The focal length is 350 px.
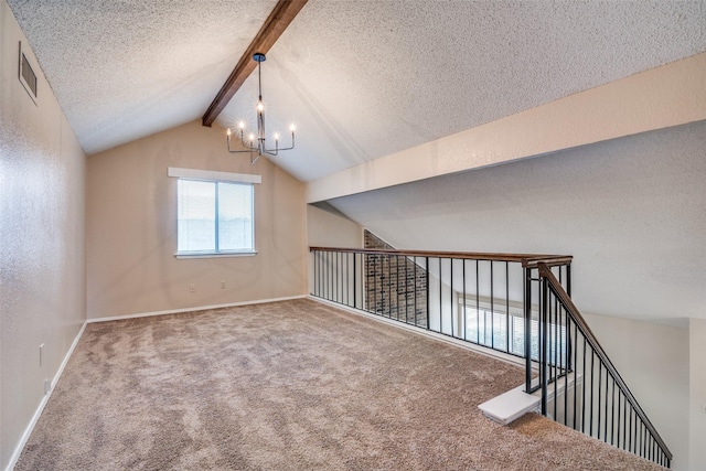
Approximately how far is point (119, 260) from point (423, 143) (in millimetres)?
4090

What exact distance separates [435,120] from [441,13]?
41.4 inches

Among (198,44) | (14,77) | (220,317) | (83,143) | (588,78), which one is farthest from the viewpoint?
(220,317)

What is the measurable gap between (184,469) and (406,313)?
17.1 ft

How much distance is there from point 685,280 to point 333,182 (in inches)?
157

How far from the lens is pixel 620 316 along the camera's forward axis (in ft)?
13.9

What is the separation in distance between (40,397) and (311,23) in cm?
317

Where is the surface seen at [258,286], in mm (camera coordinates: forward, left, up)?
(5578, 1495, -805)

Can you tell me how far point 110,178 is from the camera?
4.54m

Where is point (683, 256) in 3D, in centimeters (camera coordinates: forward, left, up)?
(290, -273, -17)

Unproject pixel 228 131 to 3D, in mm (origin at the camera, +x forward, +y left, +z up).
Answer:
(3229, 1139, 952)

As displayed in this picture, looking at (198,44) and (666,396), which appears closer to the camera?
(198,44)

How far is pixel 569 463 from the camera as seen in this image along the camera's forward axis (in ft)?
5.52

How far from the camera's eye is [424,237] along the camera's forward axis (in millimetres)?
5344

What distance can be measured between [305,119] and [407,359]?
2.83m

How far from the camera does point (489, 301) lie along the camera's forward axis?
5.85m

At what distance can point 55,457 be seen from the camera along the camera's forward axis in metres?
1.78

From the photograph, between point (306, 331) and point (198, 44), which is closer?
point (198, 44)

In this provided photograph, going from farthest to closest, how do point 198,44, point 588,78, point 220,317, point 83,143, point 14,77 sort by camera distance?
point 220,317 > point 83,143 > point 198,44 > point 588,78 > point 14,77

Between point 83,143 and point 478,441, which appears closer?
point 478,441

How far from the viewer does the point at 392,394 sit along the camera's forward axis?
2406 mm

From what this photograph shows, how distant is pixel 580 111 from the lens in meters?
2.38

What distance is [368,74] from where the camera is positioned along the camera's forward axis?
2996 mm
